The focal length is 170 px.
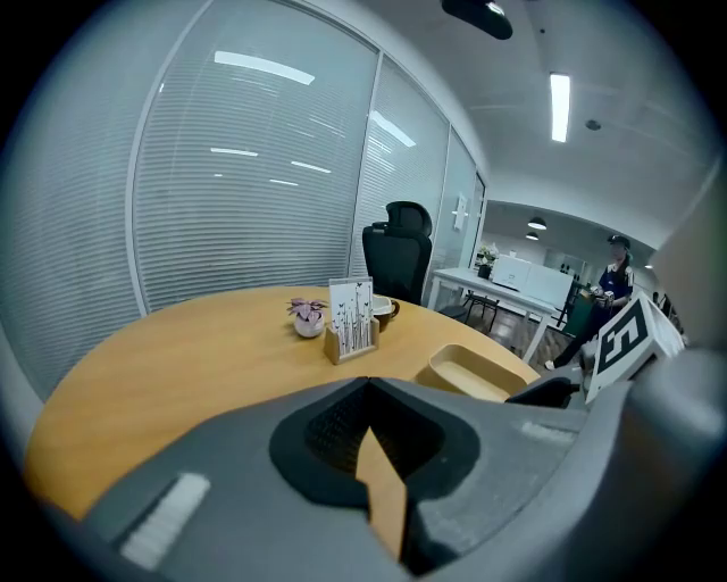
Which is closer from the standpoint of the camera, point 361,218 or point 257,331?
point 257,331

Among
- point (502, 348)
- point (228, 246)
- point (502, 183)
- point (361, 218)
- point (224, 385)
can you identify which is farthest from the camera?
point (502, 183)

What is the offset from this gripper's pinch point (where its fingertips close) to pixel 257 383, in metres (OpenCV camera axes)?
(-0.162, 0.075, 0.096)

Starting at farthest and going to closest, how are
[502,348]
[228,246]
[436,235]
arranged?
[436,235], [228,246], [502,348]

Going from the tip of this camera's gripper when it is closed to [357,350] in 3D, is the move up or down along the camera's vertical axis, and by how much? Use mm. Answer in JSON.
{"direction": "down", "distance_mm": 50}

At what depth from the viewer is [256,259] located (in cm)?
68.6

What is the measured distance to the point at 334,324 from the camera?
0.274 meters

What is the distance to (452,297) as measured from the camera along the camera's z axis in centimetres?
250.0

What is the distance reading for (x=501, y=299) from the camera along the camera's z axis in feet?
3.329

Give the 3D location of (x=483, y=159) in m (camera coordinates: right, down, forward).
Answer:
(1.904, -2.171, 2.020)

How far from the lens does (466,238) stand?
236.5cm

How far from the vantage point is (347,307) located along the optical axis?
0.942 feet

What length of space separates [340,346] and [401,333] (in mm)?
177

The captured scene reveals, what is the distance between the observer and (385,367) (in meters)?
0.285

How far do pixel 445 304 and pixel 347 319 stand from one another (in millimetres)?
2500

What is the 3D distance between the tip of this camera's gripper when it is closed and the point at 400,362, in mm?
215

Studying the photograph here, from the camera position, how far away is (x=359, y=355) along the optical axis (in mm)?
306

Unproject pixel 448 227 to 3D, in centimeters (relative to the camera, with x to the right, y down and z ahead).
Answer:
(95.5, -76.4, 179.7)

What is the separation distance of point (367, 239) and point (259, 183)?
0.586 m

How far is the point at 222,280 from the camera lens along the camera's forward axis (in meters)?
0.610

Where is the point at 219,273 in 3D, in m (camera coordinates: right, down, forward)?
(-0.612, -0.088, 0.596)

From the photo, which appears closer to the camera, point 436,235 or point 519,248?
point 436,235

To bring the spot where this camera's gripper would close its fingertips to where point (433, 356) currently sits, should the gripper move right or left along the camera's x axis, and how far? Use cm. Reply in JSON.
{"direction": "right", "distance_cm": 10.5}

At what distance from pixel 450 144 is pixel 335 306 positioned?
211.7 cm

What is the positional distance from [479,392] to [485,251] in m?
1.803

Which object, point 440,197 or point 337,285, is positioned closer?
point 337,285

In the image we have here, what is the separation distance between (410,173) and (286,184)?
3.078 ft
